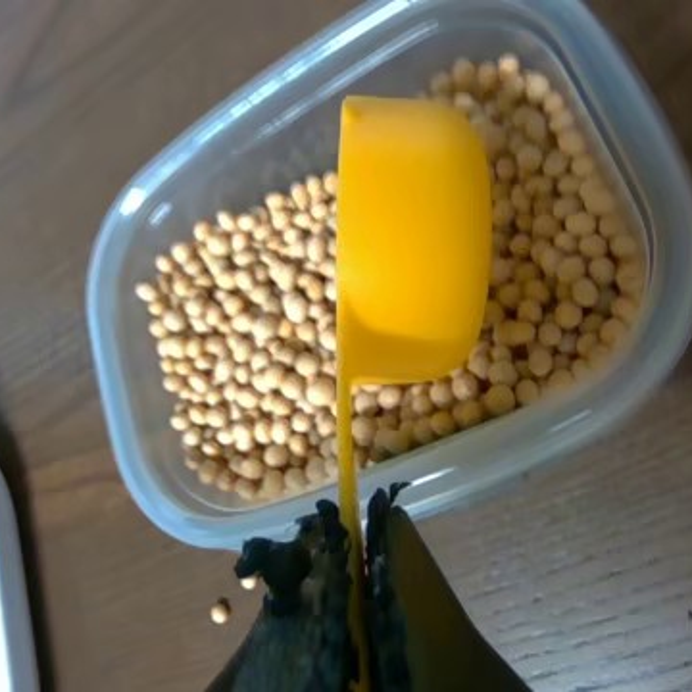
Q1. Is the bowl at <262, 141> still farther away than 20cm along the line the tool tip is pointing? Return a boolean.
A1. false

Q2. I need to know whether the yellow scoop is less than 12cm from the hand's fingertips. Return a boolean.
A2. true

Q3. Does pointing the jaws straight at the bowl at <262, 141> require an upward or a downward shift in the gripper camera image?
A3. up

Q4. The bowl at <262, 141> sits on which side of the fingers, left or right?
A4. left

